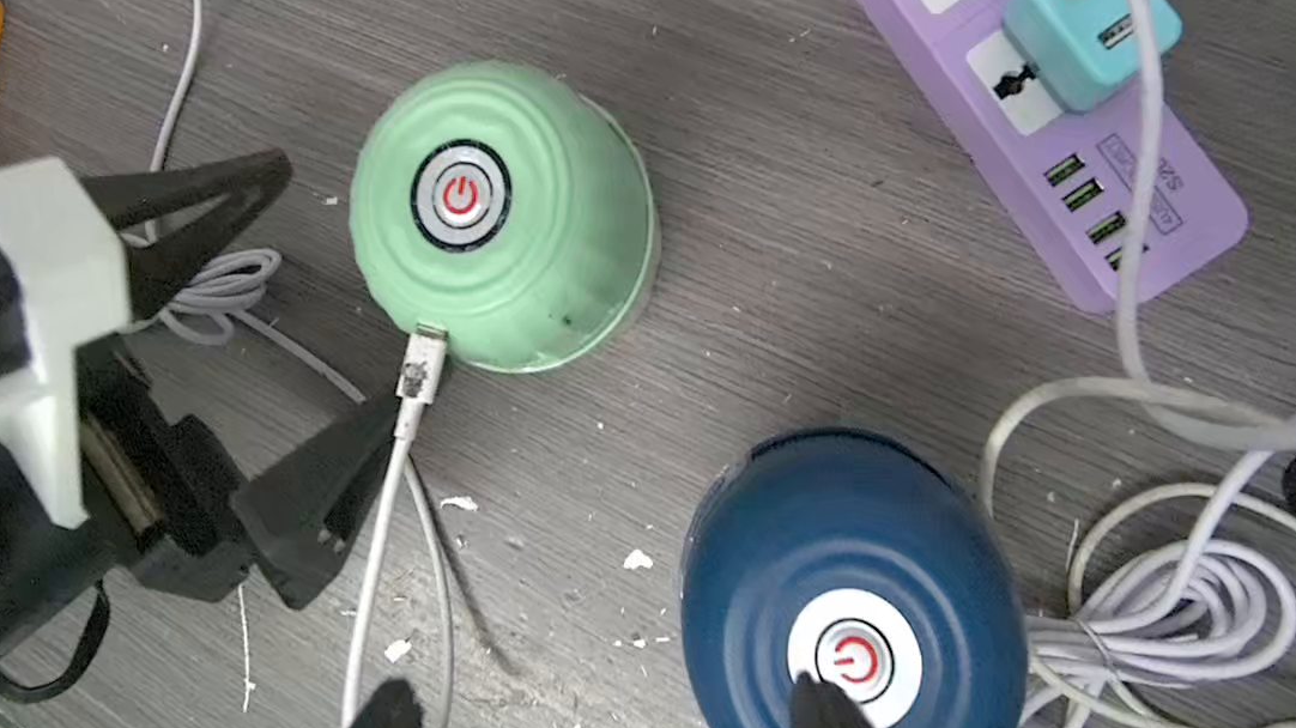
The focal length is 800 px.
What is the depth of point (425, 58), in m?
0.352
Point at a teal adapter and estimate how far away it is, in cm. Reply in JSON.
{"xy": [1065, 25], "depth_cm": 22.7}
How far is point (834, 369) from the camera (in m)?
0.301
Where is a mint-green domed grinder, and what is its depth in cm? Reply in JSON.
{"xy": [507, 240], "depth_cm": 21.6}
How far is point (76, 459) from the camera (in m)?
0.207
